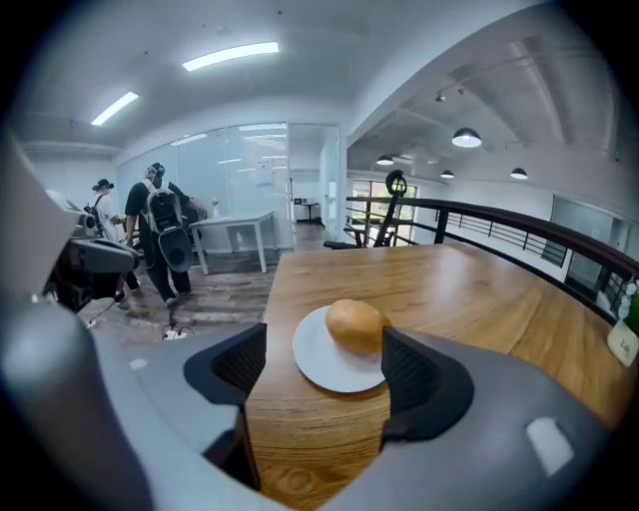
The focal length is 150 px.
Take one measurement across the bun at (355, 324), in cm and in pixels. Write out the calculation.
True span ≈ 7.0 cm
Edges: (345, 351), (365, 302)
Span in pixels = √((365 − 345)² + (351 − 302)²) = 53 px
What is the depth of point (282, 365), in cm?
17.4
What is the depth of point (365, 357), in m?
0.178
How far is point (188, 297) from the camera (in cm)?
137.5
